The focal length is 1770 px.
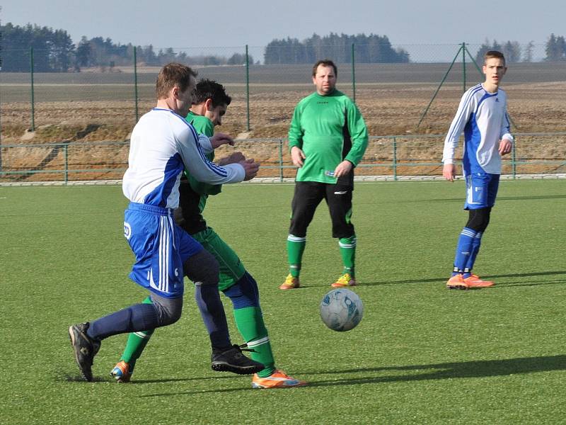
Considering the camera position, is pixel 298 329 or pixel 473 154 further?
pixel 473 154

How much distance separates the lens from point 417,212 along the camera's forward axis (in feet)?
98.9

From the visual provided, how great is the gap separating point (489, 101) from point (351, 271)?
203 cm

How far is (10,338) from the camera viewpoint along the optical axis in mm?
12297

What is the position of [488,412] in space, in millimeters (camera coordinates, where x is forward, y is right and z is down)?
(8453, 983, 956)

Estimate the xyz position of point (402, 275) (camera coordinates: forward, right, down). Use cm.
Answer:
(1714, 116, 61)

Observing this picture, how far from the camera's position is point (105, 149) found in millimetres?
61156

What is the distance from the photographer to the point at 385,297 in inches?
587

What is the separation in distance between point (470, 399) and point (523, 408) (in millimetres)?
414

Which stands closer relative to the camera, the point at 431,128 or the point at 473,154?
the point at 473,154

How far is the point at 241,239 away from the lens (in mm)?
23906

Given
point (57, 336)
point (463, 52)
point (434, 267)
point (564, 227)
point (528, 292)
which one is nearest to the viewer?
point (57, 336)

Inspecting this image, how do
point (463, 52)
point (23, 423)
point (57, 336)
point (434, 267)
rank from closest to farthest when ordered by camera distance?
point (23, 423), point (57, 336), point (434, 267), point (463, 52)

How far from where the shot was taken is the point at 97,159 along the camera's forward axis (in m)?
59.9

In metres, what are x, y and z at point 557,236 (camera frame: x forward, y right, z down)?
(22.75, 3.53, 0.30)

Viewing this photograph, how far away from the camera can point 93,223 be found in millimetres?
28844

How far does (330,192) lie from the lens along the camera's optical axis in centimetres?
1593

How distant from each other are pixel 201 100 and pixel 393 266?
830 cm

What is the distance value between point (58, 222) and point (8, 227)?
1660 mm

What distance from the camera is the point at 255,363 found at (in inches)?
363

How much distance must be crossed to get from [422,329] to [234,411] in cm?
381

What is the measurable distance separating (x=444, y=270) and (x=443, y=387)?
843 centimetres

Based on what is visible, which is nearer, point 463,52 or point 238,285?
point 238,285
